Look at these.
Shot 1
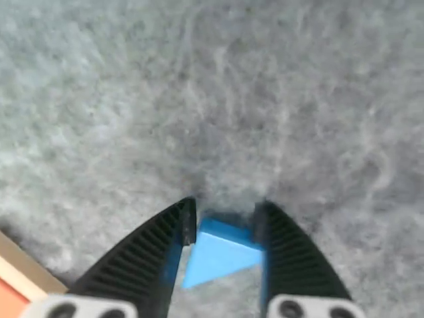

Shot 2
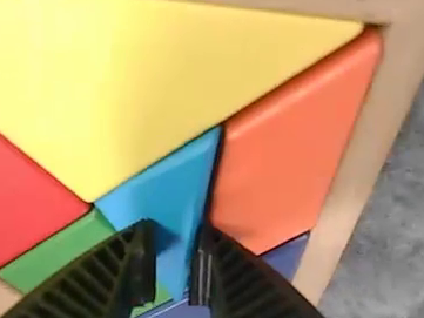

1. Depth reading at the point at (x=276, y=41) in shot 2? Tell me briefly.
Somewhere near 9.8 centimeters.
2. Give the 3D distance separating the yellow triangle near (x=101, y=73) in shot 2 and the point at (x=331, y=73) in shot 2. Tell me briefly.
About 4.4 centimeters.
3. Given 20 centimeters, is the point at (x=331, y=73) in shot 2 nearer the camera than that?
Yes.
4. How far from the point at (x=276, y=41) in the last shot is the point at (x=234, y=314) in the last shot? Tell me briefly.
Around 5.1 centimeters, point to point.
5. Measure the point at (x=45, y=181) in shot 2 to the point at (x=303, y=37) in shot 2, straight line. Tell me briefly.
About 6.2 centimeters.
